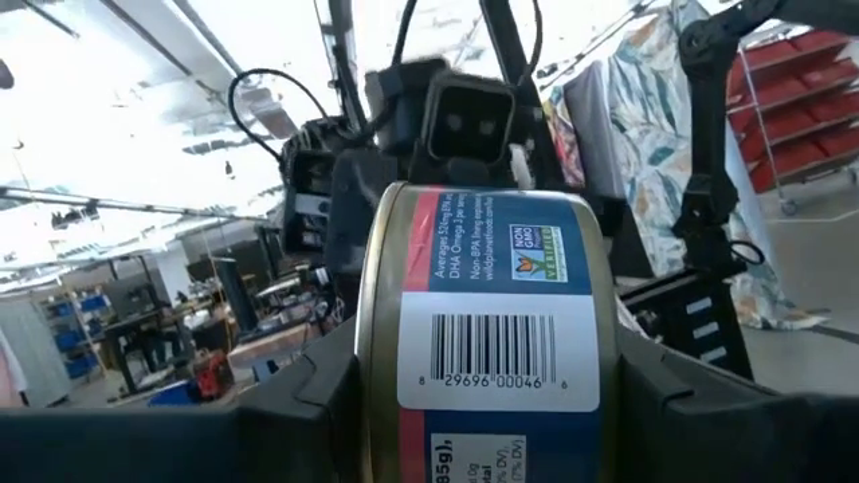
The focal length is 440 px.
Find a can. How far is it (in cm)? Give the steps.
Pixel: (487, 346)
Edges: (356, 332), (614, 332)
Size in pixels = 614 − 356 = 258 px
Physical size ≈ 4.7 cm
Depth = focal length × physical size ÷ size in pixels = 440 × 4.7 ÷ 258 = 8.0 cm
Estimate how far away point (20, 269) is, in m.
4.730
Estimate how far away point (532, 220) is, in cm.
9.0
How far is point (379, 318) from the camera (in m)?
0.076
